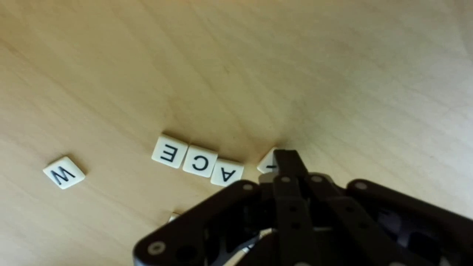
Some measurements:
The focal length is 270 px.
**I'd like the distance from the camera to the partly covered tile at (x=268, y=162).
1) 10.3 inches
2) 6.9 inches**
2

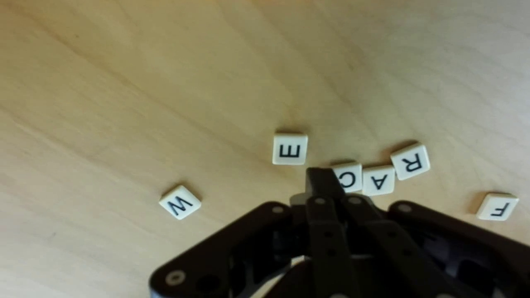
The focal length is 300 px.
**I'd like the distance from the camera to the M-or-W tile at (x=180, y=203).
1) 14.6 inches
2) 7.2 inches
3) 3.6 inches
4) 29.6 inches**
2

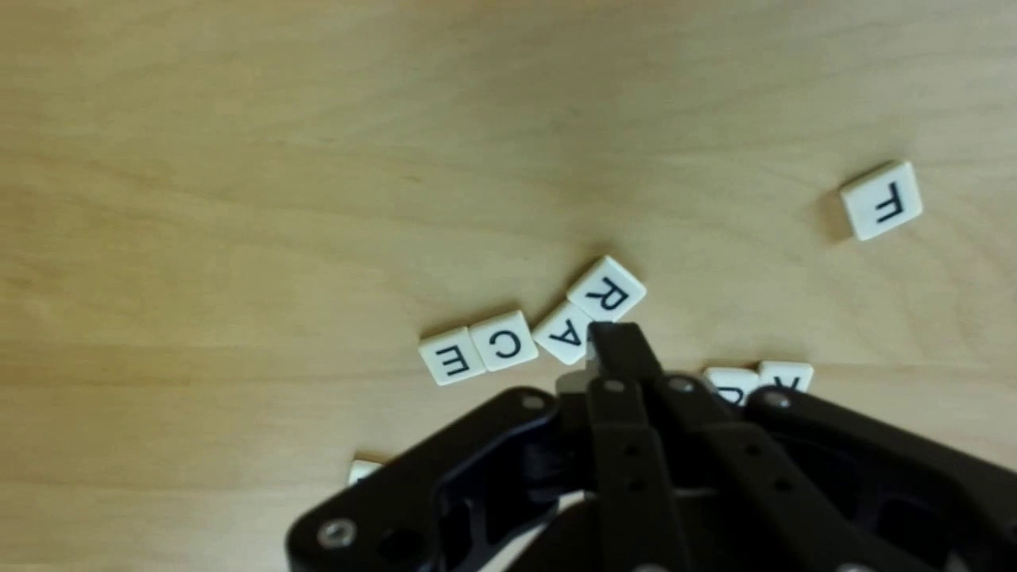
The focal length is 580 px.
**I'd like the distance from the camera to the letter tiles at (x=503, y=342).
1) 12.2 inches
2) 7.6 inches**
2

